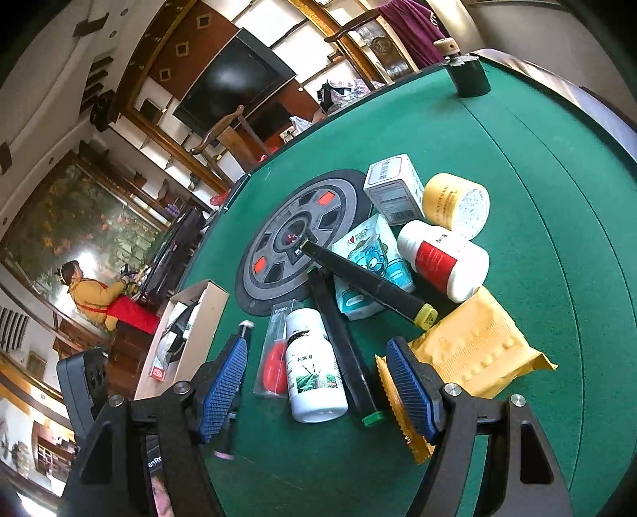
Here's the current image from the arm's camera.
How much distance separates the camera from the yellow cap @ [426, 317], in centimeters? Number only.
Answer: 11.6
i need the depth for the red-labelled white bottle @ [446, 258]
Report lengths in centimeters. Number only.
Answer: 11.8
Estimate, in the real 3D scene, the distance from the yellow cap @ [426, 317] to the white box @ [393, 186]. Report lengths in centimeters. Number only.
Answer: 10.1
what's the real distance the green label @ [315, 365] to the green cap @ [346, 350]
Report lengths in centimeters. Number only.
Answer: 2.4
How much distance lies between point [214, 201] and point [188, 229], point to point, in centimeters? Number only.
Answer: 116.9
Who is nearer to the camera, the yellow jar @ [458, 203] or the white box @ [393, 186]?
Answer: yellow jar
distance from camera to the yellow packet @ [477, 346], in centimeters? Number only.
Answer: 9.0
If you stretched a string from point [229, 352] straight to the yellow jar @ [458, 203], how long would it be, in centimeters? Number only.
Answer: 14.8
